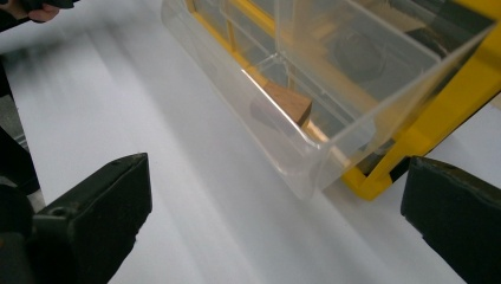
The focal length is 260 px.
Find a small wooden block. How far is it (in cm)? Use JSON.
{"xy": [293, 102], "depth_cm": 17.3}
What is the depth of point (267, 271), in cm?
24.9
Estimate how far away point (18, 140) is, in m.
1.17
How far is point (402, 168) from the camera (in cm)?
22.8
